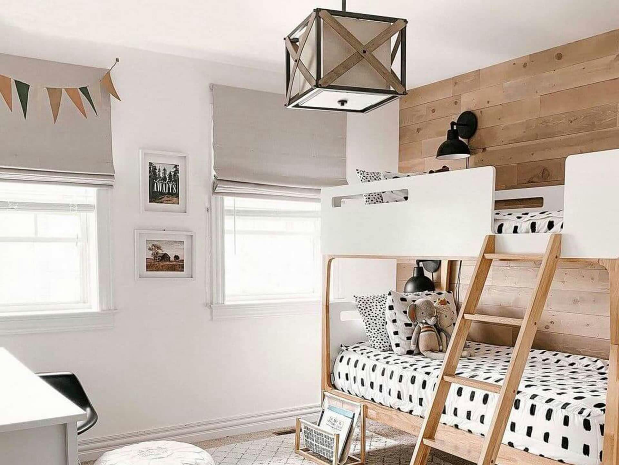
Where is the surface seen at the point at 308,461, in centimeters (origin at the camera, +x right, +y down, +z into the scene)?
(-1, 130, 347)

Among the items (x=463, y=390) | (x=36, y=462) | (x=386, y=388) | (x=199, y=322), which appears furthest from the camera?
(x=199, y=322)

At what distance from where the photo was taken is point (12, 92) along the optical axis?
3.32m

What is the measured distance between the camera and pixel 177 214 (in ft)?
12.5

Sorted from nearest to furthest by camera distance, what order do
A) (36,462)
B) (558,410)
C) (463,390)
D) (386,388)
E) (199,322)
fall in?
(36,462) → (558,410) → (463,390) → (386,388) → (199,322)

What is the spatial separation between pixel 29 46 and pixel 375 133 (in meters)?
2.40

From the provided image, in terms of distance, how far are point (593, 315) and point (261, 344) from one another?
6.76 feet

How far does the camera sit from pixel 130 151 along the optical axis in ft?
12.0

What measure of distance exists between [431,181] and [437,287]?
1.55 meters

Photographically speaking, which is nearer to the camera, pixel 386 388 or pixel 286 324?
pixel 386 388

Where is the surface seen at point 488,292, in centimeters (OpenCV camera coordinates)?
(117, 39, 400)

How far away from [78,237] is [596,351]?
301 centimetres

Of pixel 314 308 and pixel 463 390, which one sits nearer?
pixel 463 390

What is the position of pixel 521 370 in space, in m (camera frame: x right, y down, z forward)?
(0.81, 0.53, 2.35)

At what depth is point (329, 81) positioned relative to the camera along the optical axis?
6.97 ft

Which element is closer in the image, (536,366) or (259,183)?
(536,366)

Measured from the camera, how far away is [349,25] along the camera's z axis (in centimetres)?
214

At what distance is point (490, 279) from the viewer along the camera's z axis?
13.1 ft

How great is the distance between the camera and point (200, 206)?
3898mm

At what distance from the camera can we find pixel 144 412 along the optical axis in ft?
12.2

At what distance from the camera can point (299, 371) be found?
429 cm

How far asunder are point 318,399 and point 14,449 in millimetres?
2980

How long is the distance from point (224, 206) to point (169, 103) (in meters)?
0.73
